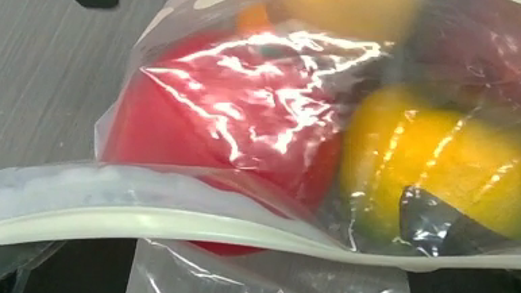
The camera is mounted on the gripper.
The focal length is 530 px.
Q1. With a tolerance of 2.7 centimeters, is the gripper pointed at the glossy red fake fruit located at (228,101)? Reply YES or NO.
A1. NO

